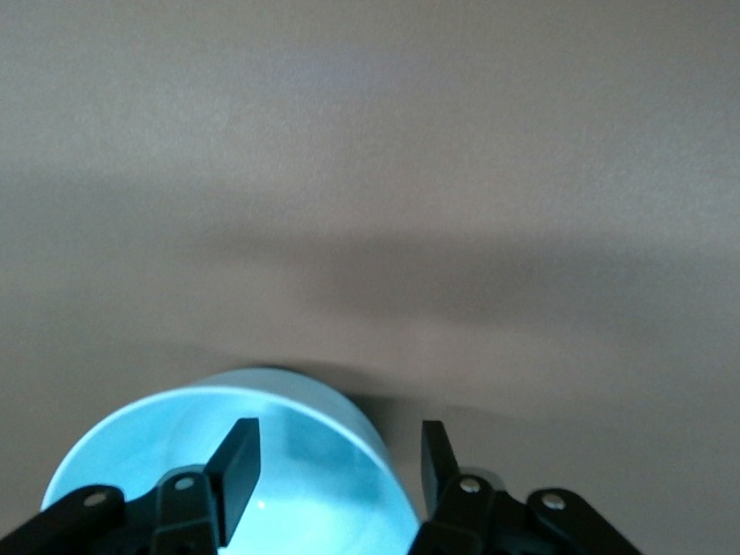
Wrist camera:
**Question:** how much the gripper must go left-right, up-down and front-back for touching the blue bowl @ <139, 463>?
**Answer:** 7.2 cm left, then 0.5 cm down, then 0.6 cm back

